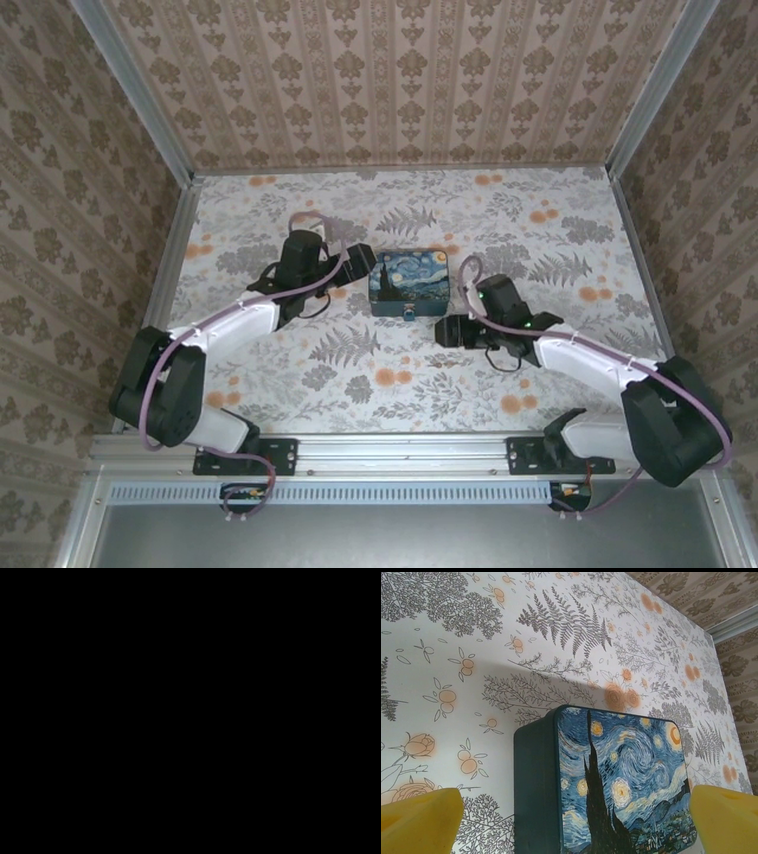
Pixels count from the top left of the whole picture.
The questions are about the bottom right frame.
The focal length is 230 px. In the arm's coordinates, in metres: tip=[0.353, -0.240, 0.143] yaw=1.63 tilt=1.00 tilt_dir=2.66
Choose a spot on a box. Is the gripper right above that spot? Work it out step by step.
Box: pixel (616, 784)
Going straight down, the gripper lands at: (478, 798)
Offset right in the image ≈ 0.083 m
Offset up in the image ≈ 0.010 m
Image right, in the arm's axes = (cos(yaw), sin(yaw)) = (cos(1.63), sin(1.63)) = (-0.059, 0.998)
Image up, in the arm's axes = (-sin(yaw), cos(yaw)) = (-0.998, -0.059)
Move = offset right × image right + offset up × image up = 0.083 × (-0.059, 0.998) + 0.010 × (-0.998, -0.059) = (-0.015, 0.082) m
Target = tip + move = (0.353, -0.240) + (-0.015, 0.082) = (0.338, -0.158) m
Length of the move = √((-0.015)² + 0.082²) = 0.083 m
Lined up (within 0.02 m)? 0.083 ≥ 0.02, so no
